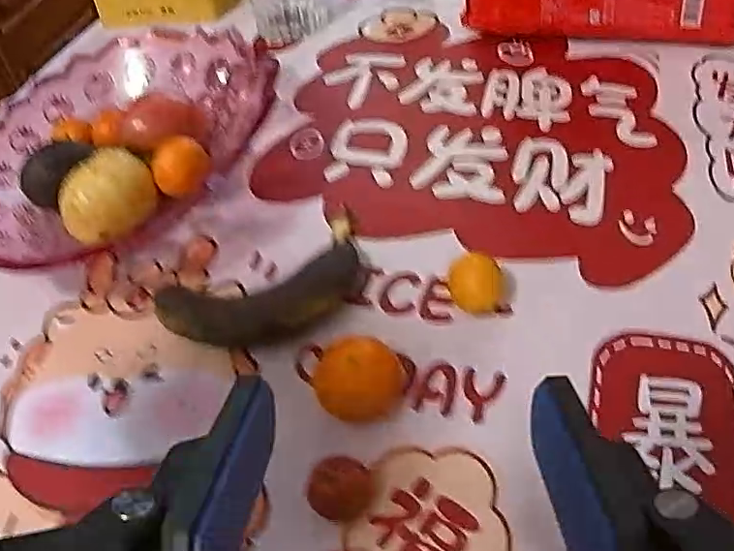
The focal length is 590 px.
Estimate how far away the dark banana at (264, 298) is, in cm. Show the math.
Real span ≈ 12.3 cm
Opposite edges: (174, 333), (366, 259)
Span in the image = √((366 − 174)² + (333 − 259)²) = 206 px
Distance = focal length × real span ÷ span in the image = 590 × 12.3 ÷ 206 = 35.2 cm
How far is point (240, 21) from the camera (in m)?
0.61
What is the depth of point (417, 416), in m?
0.30
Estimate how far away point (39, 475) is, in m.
0.28
